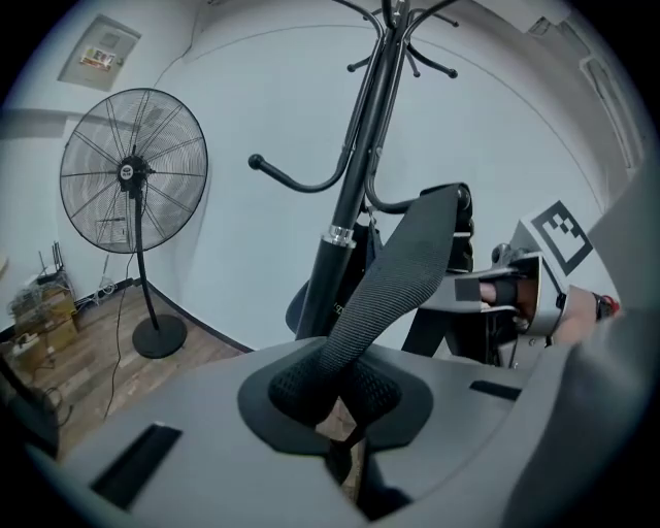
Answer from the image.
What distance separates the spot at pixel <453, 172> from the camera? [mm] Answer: It's 512 mm away.
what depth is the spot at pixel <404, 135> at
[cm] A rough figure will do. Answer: About 50 cm.
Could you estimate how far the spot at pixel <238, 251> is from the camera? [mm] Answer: 731 mm.
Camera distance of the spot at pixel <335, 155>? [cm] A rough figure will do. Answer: It's roughly 56 cm from the lens.
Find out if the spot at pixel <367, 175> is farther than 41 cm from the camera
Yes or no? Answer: no
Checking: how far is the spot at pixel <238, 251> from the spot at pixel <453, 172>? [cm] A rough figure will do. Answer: Roughly 107 cm.
